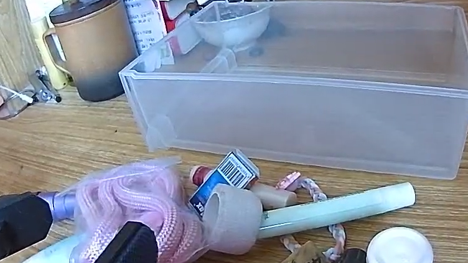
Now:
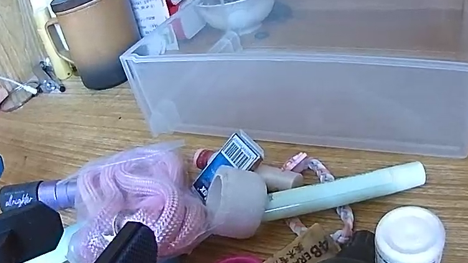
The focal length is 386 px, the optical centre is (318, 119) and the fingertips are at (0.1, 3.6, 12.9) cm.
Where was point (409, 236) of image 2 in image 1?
[399, 255]
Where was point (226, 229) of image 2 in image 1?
[222, 245]
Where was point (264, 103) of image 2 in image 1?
[259, 121]
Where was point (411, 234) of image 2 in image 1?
[401, 254]
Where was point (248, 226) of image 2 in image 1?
[243, 242]
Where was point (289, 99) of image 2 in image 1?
[282, 120]
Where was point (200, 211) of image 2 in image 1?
[197, 227]
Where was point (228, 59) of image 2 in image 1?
[224, 79]
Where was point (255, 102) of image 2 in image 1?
[250, 120]
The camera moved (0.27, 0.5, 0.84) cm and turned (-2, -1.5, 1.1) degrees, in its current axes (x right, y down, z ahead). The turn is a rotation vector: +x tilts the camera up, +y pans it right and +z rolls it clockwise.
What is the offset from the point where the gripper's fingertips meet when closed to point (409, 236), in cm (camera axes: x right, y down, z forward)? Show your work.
In image 1: (399, 255)
Lens distortion: too large to triangulate
Depth by eye ~ 14.7 cm
Right of the camera ~ 3.7 cm
Down from the camera ~ 4.7 cm
From the fingertips = (right, down, depth) - fingertips = (3.7, 4.7, 14.7) - (0.1, 3.6, 12.9) = (3.6, 1.1, 1.8) cm
If I closed now, would that point be between the fingertips? maybe
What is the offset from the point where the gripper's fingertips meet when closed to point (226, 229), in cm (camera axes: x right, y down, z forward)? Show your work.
In image 1: (222, 245)
Lens distortion: too large to triangulate
Depth by eye ~ 19.3 cm
Right of the camera ~ -4.9 cm
Down from the camera ~ 5.8 cm
From the fingertips = (right, down, depth) - fingertips = (-4.9, 5.8, 19.3) - (0.1, 3.6, 12.9) = (-5.0, 2.2, 6.4) cm
If I closed now, would that point be between the fingertips? no
